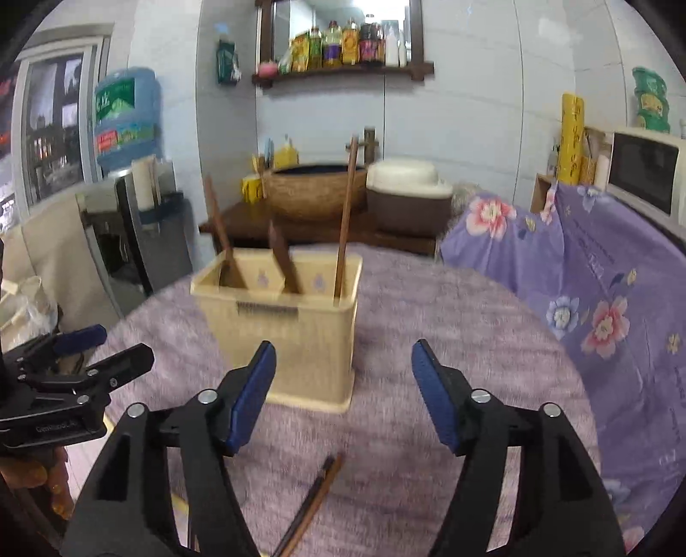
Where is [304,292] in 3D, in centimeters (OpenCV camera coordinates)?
(-3.9, 1.6, 26.0)

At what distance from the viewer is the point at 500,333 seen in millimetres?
347

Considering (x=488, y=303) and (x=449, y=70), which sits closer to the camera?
(x=488, y=303)

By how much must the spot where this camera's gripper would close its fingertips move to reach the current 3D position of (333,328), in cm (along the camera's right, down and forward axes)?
(-0.9, 0.2, 6.5)

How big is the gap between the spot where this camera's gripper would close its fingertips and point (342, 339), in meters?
0.074

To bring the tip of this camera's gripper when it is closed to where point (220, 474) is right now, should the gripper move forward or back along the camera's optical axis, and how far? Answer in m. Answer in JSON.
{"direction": "back", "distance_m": 0.084}

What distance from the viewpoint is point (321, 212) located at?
0.775 m

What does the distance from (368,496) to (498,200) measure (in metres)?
0.727

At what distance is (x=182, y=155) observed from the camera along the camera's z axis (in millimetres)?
775

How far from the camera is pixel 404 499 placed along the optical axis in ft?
0.562

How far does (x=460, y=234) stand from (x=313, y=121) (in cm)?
79.6

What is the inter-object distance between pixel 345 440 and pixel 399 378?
0.345ft

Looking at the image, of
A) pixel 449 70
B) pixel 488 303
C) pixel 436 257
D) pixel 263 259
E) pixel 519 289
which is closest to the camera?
pixel 263 259

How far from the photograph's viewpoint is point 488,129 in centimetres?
83.8

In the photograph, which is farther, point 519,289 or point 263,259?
point 519,289

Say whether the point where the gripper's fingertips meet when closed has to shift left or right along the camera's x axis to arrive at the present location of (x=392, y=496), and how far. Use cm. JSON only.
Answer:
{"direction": "right", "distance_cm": 4.3}

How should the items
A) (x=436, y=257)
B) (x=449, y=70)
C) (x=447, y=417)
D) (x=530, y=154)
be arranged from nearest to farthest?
(x=447, y=417) < (x=436, y=257) < (x=449, y=70) < (x=530, y=154)

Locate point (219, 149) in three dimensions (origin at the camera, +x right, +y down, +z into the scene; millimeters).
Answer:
(-486, -497, 863)

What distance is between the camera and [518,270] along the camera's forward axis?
57.4cm

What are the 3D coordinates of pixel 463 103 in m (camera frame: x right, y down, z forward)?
(0.483, -0.698, 0.814)

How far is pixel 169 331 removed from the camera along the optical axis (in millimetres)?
362

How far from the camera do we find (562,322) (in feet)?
1.867

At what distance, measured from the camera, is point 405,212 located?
63.3 centimetres

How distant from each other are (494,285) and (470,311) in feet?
0.347

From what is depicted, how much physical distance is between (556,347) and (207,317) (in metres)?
0.472

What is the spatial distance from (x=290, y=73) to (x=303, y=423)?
1.158 metres

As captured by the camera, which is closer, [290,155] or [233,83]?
[233,83]
